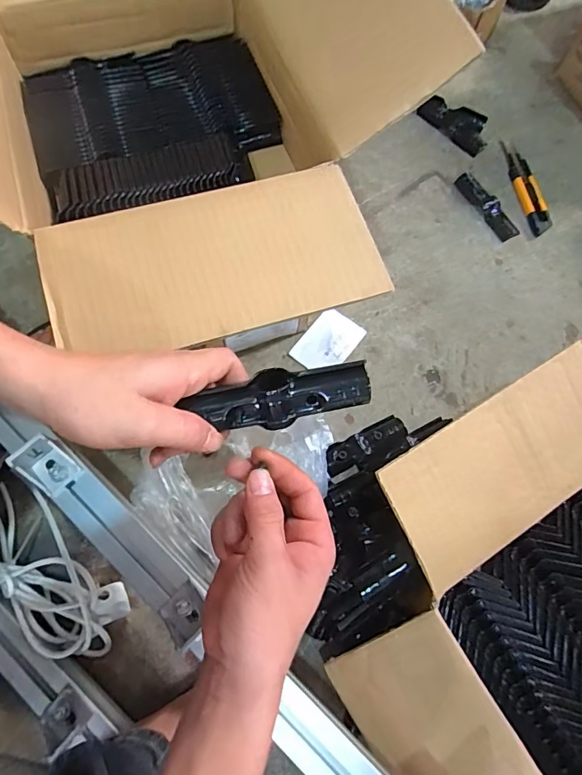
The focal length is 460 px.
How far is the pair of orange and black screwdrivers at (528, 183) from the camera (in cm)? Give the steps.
Edges: (502, 141), (542, 234)
Actual span ≈ 16.2 cm
Span in pixels = √((542 − 502)² + (234 − 141)²) = 101 px
Depth = focal length × actual span / span in pixels = 460 × 16.2 / 101 = 73.8 cm
